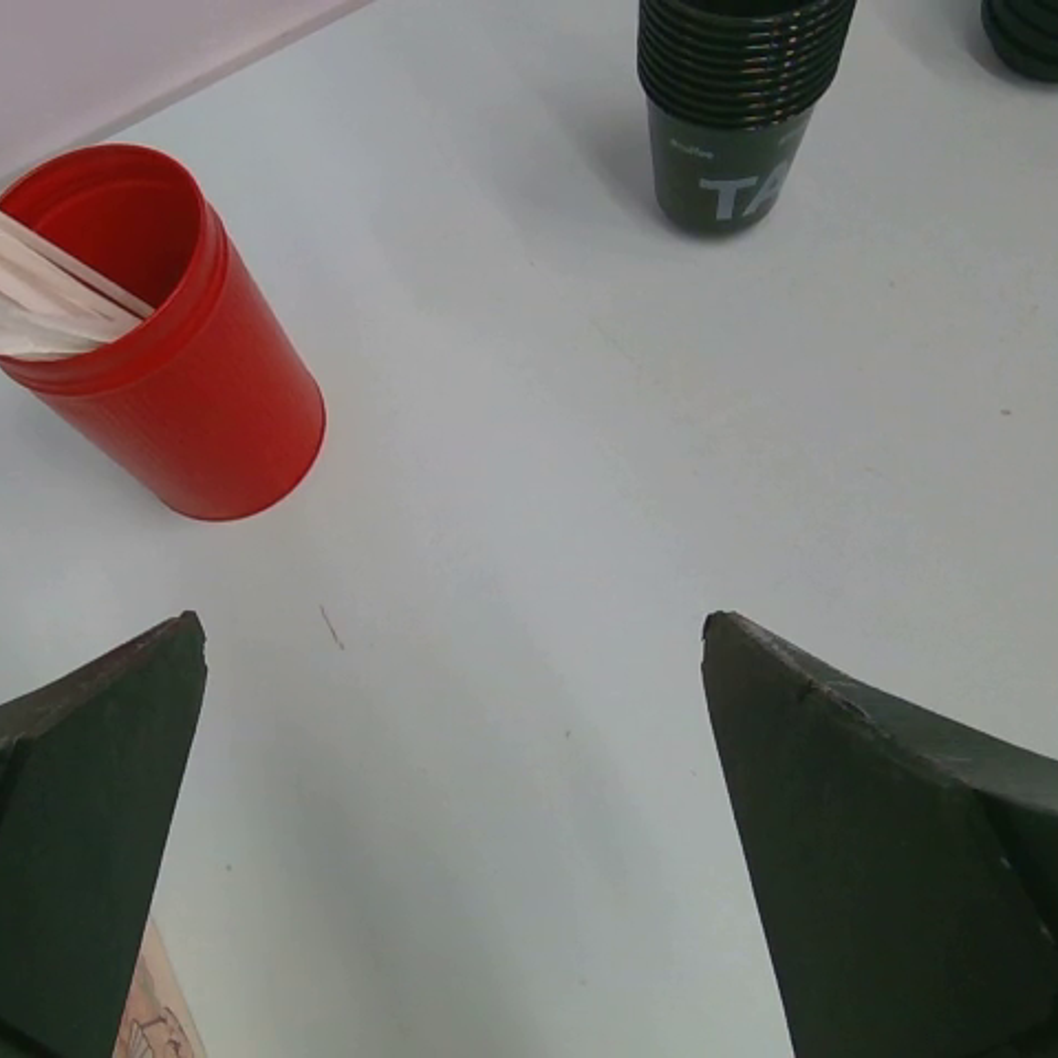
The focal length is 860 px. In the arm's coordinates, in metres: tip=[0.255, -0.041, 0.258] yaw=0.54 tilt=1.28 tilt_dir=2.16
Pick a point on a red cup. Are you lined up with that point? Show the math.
Red cup: at (203, 402)
Spot straight below the gripper: (556, 794)
Error right in the image: about -0.133 m
Error up in the image: about 0.151 m
Image right, in the arm's axes = (cos(yaw), sin(yaw)) = (cos(0.54), sin(0.54)) = (0.858, 0.514)
Image up, in the arm's axes = (-sin(yaw), cos(yaw)) = (-0.514, 0.858)
Move = error right * image right + error up * image up = -0.133 * (0.858, 0.514) + 0.151 * (-0.514, 0.858) = (-0.192, 0.061) m
New position = tip + move = (0.255, -0.041) + (-0.192, 0.061) = (0.063, 0.020) m
Length of the move = sqrt((-0.192)^2 + 0.061^2) = 0.201 m
Lined up (within 0.02 m)? 0.201 >= 0.02, so no
